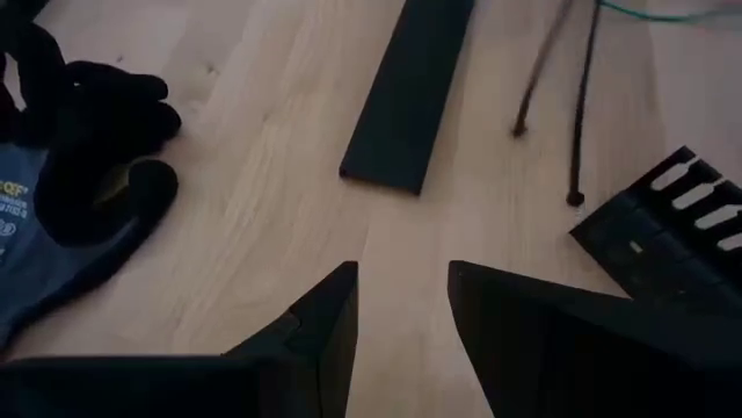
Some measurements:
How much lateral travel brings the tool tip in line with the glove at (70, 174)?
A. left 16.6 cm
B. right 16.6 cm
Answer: A. left 16.6 cm
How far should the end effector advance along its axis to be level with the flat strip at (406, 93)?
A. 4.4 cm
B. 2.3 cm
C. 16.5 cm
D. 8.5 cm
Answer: C. 16.5 cm
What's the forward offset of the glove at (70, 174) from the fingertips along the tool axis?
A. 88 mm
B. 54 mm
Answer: A. 88 mm
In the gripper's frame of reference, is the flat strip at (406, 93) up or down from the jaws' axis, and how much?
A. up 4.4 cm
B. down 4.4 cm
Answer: A. up 4.4 cm
